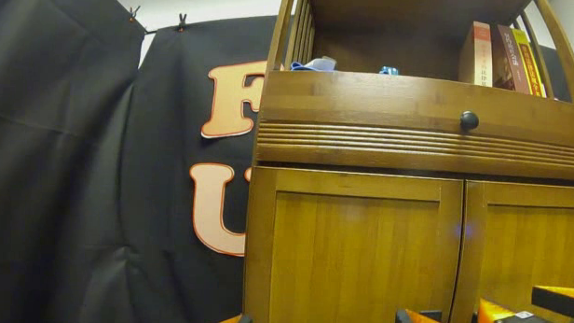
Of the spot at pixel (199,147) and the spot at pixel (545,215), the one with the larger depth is the spot at pixel (199,147).
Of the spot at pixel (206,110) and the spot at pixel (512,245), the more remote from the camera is the spot at pixel (206,110).
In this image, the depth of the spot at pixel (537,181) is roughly 12.5 in.
